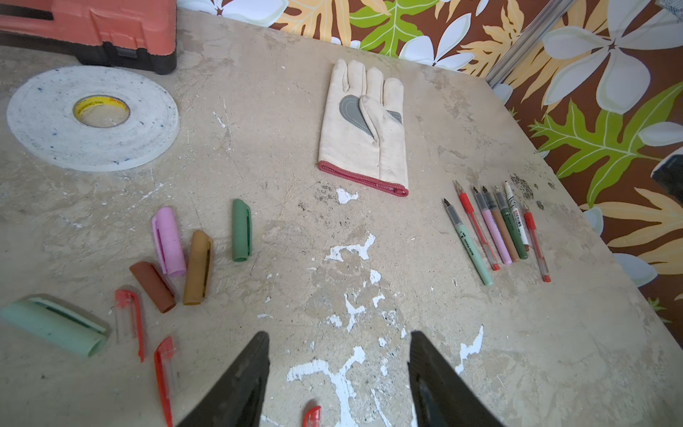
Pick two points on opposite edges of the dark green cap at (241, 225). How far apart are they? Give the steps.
Actual size ≈ 5.7 cm
Edge pixels: (241, 199), (241, 261)
Size in the image = 261 - 199 = 62 px
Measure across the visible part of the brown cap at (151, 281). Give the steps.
Actual size ≈ 4.3 cm
Edge pixels: (138, 262), (170, 309)
Size in the image = √((170 - 138)² + (309 - 262)²) = 57 px
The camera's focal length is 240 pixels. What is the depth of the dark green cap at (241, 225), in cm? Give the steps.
Depth = focal length · actual size / size in the image = 240 · 5.7 / 62 = 22.1 cm
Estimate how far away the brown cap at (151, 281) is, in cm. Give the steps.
Depth = focal length · actual size / size in the image = 240 · 4.3 / 57 = 18.1 cm
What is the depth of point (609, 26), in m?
0.501
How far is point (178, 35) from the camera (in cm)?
32.6
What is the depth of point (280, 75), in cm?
36.0
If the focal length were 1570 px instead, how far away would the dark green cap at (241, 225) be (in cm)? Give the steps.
Depth = focal length · actual size / size in the image = 1570 · 5.7 / 62 = 144.3 cm
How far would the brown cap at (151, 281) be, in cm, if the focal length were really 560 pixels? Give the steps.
Depth = focal length · actual size / size in the image = 560 · 4.3 / 57 = 42.2 cm
